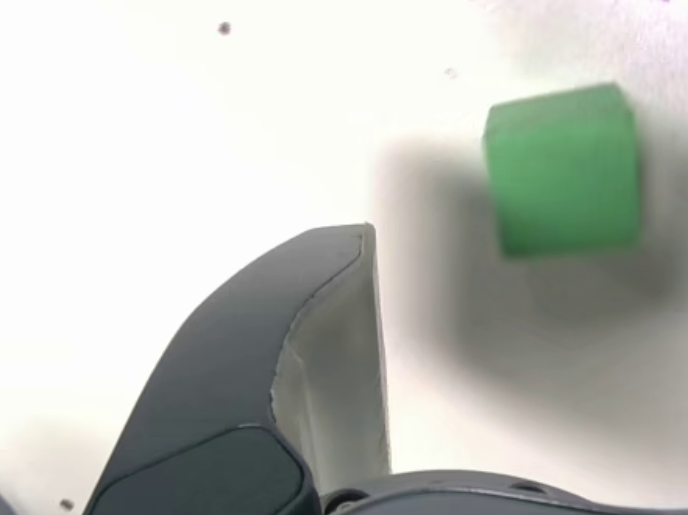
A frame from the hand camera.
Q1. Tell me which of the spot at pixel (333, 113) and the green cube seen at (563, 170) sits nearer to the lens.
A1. The green cube seen at (563, 170) is closest.

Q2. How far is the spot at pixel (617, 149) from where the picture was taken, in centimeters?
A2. 16.2cm.

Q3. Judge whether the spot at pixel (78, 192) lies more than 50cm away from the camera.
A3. no

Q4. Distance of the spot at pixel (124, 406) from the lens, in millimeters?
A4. Estimated at 318mm.

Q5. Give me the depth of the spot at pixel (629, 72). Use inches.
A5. Around 7.4in.

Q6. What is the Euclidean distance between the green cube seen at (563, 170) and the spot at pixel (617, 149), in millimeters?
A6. Looks like 15mm.

